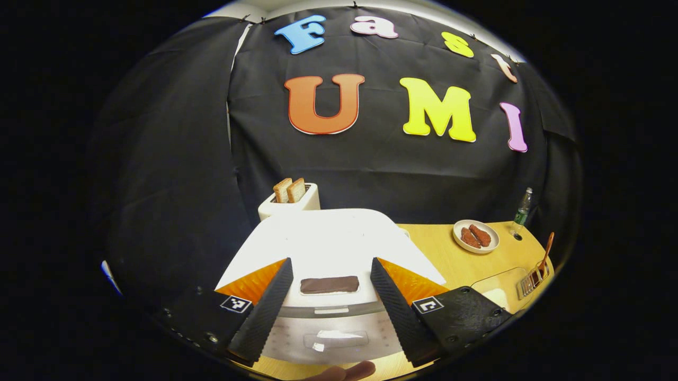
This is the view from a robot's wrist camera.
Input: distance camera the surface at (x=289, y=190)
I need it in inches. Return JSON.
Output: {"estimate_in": 15.6}
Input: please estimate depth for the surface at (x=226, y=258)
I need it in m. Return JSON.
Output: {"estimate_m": 0.597}
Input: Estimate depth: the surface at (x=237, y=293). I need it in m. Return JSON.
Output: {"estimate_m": 0.070}
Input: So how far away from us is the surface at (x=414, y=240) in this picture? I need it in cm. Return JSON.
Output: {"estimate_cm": 48.1}
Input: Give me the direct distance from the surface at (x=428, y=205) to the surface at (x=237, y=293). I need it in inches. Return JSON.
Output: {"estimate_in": 28.8}
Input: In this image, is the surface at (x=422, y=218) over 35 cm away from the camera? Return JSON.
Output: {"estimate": true}
